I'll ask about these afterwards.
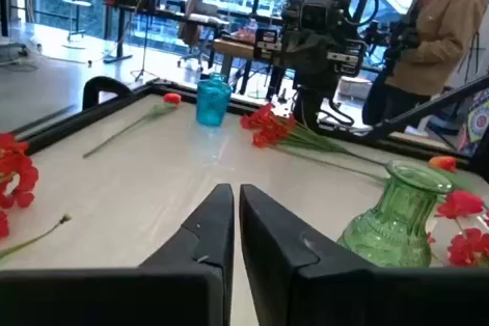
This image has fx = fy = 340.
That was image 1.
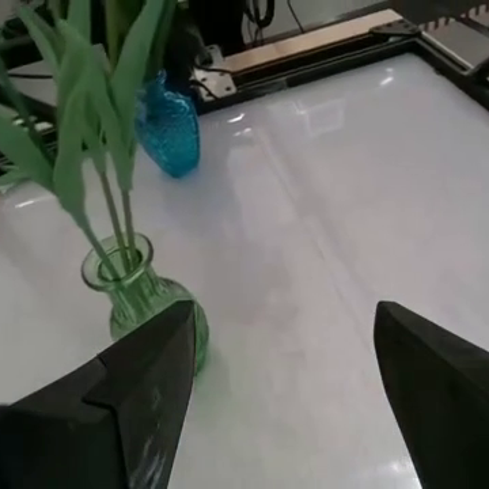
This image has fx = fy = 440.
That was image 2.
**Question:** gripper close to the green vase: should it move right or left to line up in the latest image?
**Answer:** Left

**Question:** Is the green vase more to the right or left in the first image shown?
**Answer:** Right

